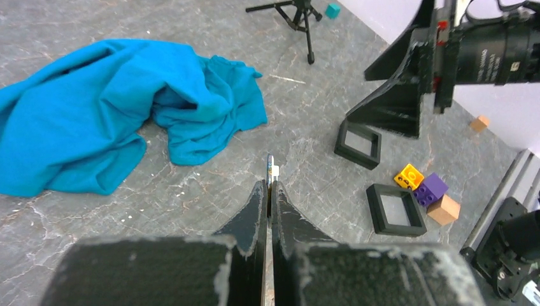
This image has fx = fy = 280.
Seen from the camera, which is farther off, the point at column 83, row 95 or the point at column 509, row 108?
the point at column 509, row 108
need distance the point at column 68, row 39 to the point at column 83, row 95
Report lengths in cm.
around 16.9 centimetres
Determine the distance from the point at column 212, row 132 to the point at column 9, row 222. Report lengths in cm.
around 22.2 centimetres
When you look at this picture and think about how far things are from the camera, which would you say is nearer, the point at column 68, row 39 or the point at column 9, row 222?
the point at column 9, row 222
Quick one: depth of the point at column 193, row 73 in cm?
around 32.4 centimetres
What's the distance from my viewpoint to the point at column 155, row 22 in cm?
around 48.1 centimetres
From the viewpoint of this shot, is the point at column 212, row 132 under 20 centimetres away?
no
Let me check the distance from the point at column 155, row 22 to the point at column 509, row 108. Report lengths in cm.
around 75.0 centimetres
